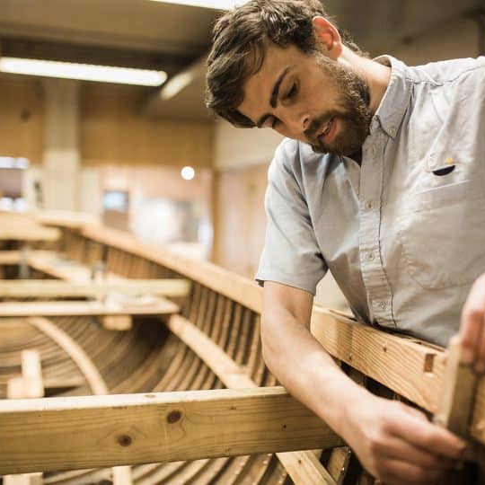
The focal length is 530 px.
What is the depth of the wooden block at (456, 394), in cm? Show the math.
Opposite edges: (458, 337), (443, 427)
Actual span ≈ 13.5 cm
Span in the image = √((458 - 443)² + (427 - 337)²) = 91 px
Depth = focal length × actual span / span in the image = 530 × 13.5 / 91 = 78.6 cm
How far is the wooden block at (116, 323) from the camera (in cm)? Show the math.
Opposite edges: (101, 323), (132, 323)
Actual span ≈ 18.7 cm
Span in the image = 132 - 101 = 31 px
Depth = focal length × actual span / span in the image = 530 × 18.7 / 31 = 319.7 cm
